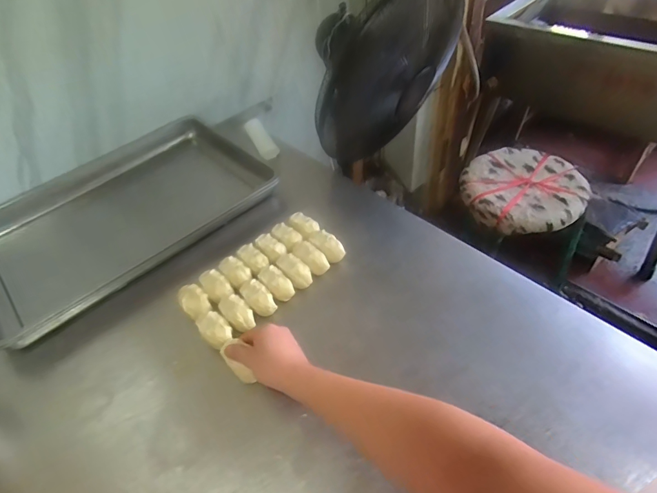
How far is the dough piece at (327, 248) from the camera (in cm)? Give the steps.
Edge pixels: (315, 231), (341, 259)
Physical size ≈ 7.3 cm
Size in the image = √((341 - 315)² + (259 - 231)²) = 38 px
Focal length ≈ 410 px
Depth = focal length · physical size / size in the image = 410 · 7.3 / 38 = 78.8 cm
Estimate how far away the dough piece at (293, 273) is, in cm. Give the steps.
Edge pixels: (282, 254), (309, 286)
Physical size ≈ 7.6 cm
Size in the image = √((309 - 282)² + (286 - 254)²) = 42 px
Depth = focal length · physical size / size in the image = 410 · 7.6 / 42 = 74.2 cm
